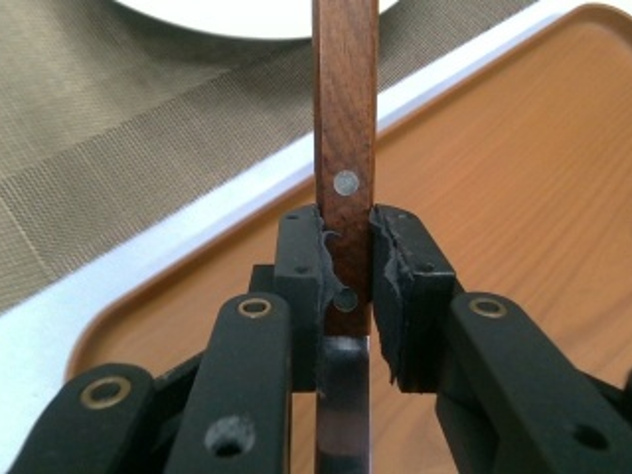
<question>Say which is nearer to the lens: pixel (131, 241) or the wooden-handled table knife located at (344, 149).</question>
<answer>The wooden-handled table knife located at (344, 149)</answer>
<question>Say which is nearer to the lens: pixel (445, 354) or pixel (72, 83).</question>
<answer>Pixel (445, 354)</answer>
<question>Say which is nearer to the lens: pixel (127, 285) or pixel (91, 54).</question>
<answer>Pixel (127, 285)</answer>
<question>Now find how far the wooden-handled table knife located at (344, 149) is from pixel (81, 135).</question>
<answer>6.0 inches</answer>
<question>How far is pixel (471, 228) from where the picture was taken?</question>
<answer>8.5 inches</answer>
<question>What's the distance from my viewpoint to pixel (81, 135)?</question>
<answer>7.5 inches</answer>
